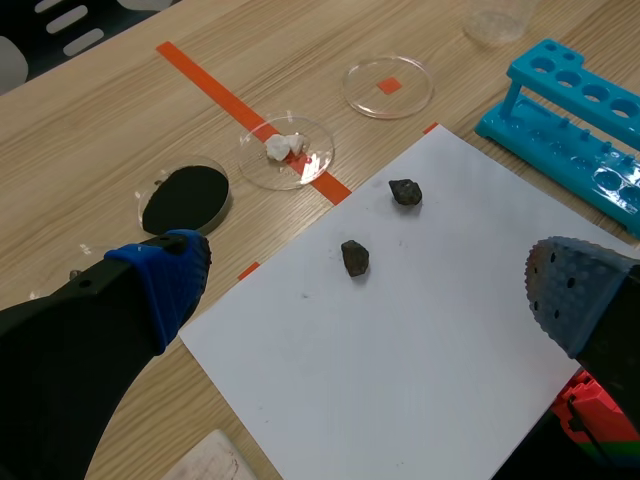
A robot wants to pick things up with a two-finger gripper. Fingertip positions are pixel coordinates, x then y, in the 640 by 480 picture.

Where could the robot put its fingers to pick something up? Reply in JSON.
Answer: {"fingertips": [[286, 171], [287, 133]]}

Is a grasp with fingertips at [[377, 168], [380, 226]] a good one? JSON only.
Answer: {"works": false, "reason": "misses"}

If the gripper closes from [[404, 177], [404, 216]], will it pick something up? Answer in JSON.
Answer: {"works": true}

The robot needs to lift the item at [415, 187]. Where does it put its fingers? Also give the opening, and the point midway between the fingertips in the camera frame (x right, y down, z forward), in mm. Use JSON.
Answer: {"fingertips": [[368, 196], [440, 196]], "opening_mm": 61, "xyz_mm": [69, -43, 335]}

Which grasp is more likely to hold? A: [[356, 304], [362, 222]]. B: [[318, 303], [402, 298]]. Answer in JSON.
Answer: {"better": "A", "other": "misses"}

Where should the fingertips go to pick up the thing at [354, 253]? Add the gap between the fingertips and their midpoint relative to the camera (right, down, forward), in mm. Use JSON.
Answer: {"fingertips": [[330, 264], [382, 257]], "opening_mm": 41, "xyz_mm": [26, 11, 309]}

